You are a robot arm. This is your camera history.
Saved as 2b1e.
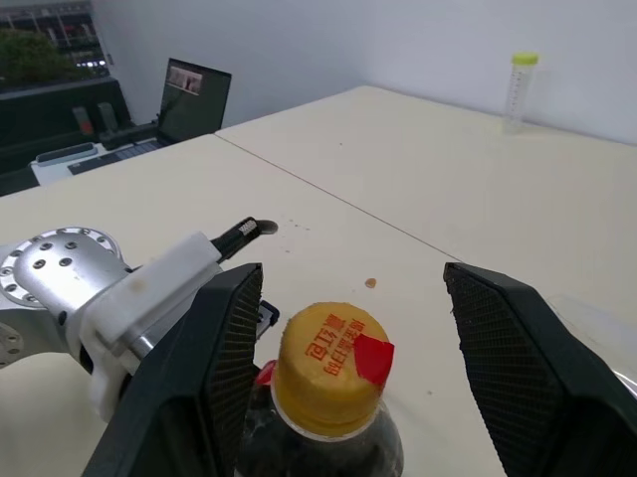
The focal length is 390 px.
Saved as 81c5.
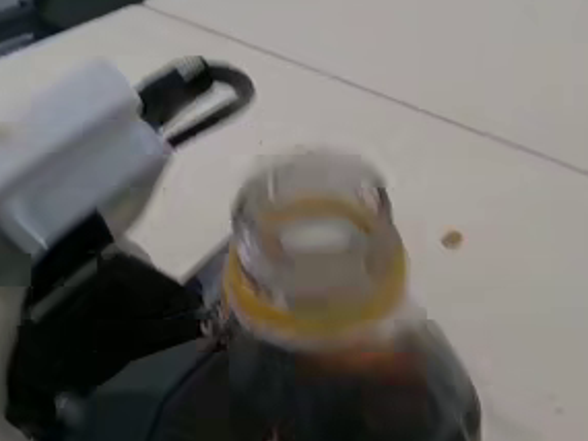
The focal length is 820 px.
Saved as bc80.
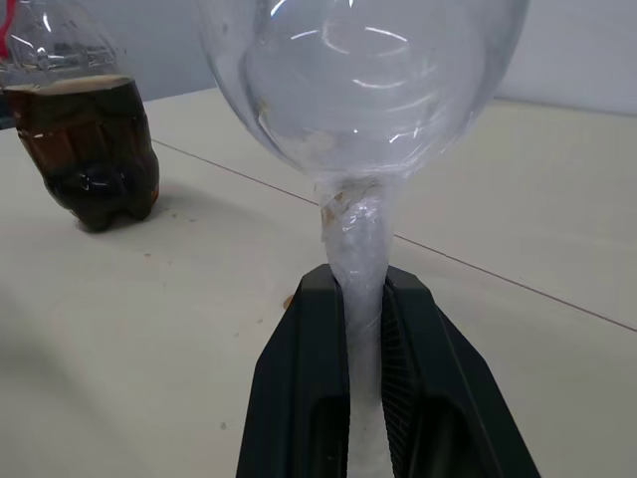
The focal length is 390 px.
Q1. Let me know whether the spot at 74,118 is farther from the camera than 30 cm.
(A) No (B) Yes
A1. A

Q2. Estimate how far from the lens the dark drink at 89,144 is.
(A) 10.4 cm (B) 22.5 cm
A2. B

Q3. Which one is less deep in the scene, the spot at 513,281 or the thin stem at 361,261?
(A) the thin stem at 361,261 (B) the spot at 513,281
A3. A

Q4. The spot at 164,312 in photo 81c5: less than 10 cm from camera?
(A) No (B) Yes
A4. A

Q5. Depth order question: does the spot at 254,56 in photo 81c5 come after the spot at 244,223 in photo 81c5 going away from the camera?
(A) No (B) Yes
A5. B

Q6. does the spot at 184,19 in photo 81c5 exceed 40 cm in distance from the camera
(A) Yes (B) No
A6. A

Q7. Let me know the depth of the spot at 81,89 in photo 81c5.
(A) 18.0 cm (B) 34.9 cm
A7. A

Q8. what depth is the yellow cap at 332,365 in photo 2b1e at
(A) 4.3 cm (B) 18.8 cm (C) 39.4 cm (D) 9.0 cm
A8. D

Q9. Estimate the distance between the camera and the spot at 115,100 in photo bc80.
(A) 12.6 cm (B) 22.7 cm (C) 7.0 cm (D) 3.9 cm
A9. B

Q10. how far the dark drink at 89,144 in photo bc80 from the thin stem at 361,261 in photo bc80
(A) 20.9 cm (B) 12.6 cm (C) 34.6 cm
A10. A

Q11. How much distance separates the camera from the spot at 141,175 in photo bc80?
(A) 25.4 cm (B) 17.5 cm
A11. A

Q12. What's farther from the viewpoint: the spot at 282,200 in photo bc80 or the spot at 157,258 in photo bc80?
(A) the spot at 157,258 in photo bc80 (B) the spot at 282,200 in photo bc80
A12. B

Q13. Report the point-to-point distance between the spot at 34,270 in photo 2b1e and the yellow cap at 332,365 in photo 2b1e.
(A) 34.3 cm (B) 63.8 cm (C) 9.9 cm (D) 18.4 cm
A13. D

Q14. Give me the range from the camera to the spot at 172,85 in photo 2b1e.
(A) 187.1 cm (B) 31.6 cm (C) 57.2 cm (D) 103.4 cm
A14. D

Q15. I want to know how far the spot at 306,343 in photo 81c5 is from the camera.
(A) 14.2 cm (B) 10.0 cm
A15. A

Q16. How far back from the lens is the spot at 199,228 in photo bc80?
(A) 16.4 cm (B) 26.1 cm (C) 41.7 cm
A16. B

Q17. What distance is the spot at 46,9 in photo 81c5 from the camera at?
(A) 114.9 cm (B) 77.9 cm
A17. A

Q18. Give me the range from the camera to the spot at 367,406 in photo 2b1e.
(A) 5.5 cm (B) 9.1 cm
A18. B

